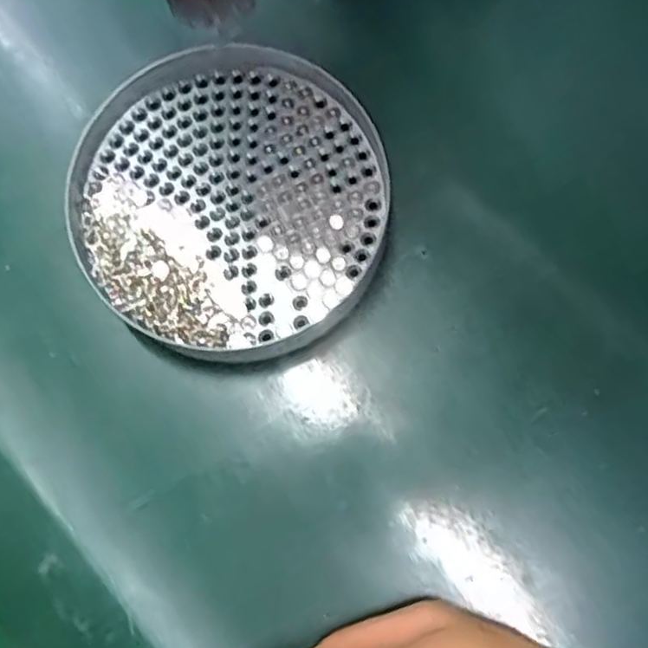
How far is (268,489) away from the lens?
250mm

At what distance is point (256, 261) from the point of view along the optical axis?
10.09 inches

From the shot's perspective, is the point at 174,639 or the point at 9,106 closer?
the point at 174,639

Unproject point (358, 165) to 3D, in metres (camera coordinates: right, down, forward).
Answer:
(0.013, -0.058, 0.263)

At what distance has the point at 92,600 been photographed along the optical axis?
23.4 centimetres

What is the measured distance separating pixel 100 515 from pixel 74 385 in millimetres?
50

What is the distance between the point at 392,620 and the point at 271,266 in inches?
5.18

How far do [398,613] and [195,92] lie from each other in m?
0.206

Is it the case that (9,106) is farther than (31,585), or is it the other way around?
(9,106)

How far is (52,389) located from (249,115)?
0.414 feet

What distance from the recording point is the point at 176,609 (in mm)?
230

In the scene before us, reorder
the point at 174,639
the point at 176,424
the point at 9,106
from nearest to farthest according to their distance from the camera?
the point at 174,639 < the point at 176,424 < the point at 9,106

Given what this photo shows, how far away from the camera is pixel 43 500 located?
0.797 feet

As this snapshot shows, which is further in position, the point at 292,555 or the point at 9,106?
the point at 9,106

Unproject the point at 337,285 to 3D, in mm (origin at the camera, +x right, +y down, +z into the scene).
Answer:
(5, -13, 250)

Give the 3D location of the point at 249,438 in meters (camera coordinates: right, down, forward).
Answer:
(-0.028, 0.044, 0.257)

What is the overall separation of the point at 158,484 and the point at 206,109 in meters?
0.142

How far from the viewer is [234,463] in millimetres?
253

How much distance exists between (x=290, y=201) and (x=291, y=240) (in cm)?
1.5

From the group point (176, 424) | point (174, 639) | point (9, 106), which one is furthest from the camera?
point (9, 106)

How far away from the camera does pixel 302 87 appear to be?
0.272 metres

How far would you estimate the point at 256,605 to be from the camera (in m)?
0.231

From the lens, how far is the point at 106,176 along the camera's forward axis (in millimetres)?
268
